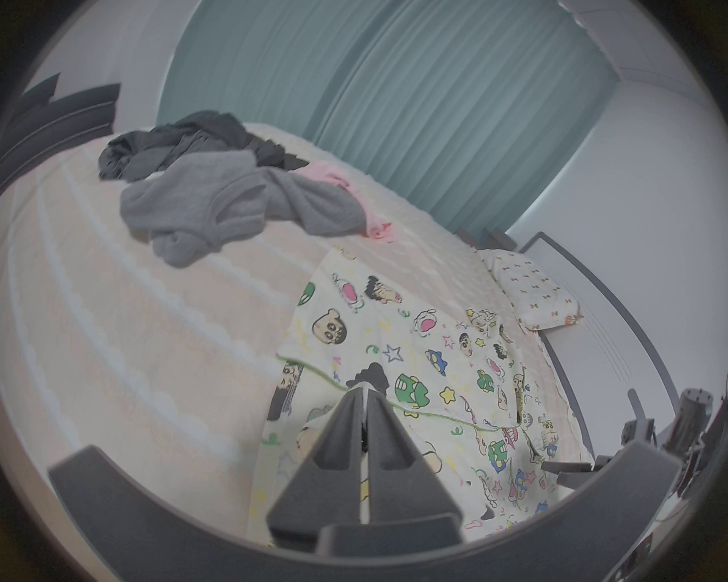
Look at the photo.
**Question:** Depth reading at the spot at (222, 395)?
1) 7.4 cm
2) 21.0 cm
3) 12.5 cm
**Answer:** 3

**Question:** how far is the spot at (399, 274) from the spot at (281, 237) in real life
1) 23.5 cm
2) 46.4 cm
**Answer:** 1

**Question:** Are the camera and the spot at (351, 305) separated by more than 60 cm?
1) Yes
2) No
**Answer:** 2

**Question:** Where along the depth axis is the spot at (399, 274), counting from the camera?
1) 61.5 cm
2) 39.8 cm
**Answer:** 2

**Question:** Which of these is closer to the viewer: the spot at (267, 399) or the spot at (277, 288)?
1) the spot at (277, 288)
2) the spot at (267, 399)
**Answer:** 2

